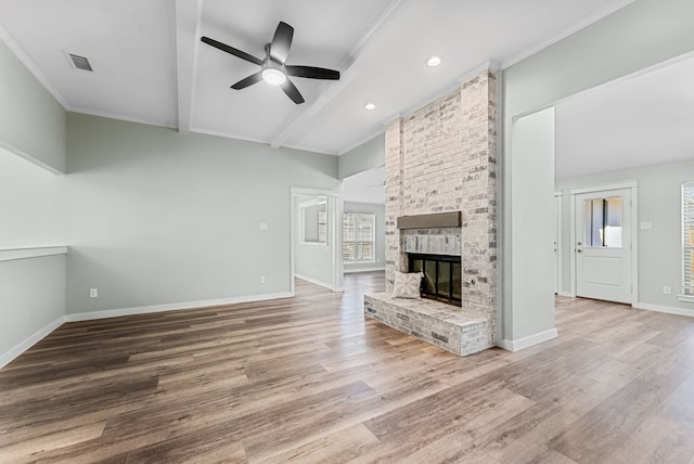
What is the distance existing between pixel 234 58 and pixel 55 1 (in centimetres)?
128

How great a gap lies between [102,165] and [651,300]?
8.81 meters

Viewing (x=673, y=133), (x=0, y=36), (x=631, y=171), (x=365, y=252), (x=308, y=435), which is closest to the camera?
(x=308, y=435)

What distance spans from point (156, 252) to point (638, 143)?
7.22m

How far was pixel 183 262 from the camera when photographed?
187 inches

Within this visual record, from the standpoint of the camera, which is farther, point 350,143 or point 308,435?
point 350,143

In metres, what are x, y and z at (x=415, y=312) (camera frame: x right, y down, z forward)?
(0.77, 0.91, 3.34)

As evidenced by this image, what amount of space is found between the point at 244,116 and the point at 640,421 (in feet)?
16.6

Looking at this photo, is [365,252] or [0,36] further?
[365,252]

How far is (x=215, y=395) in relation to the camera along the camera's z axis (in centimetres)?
217

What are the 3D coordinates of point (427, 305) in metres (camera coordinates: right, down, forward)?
(0.98, 0.89, 3.60)

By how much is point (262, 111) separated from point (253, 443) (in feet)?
12.7

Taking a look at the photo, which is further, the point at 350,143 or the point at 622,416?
the point at 350,143

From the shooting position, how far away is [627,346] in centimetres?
313

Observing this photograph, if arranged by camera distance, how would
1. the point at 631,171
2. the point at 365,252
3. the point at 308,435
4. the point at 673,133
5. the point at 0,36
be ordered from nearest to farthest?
1. the point at 308,435
2. the point at 0,36
3. the point at 673,133
4. the point at 631,171
5. the point at 365,252

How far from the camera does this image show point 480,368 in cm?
259

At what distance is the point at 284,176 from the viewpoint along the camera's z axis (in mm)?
5602

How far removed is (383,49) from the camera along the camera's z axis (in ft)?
8.87

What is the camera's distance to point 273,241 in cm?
546

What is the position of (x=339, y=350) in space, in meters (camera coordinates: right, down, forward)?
(-0.07, 1.19, 2.98)

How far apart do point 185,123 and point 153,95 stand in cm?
57

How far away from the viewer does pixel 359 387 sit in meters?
2.26

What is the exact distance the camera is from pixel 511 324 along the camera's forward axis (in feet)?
9.75
